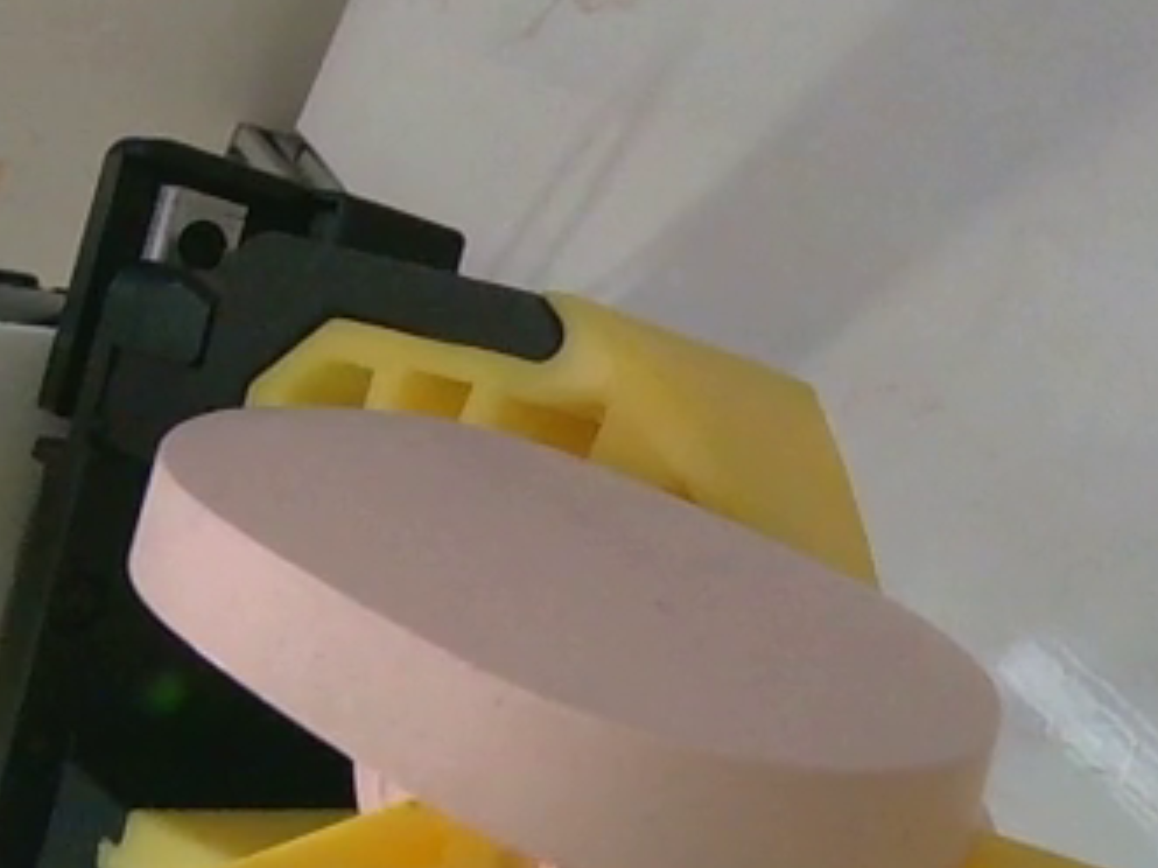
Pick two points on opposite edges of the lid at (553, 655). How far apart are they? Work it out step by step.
Actual size: about 5.5 cm
Endpoints: (148, 487), (975, 832)
Size in pixels = sqrt((975 - 148)^2 + (832 - 487)^2) = 896 px
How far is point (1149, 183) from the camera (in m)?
0.36
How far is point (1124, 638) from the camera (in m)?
0.34
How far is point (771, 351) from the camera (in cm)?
44.5
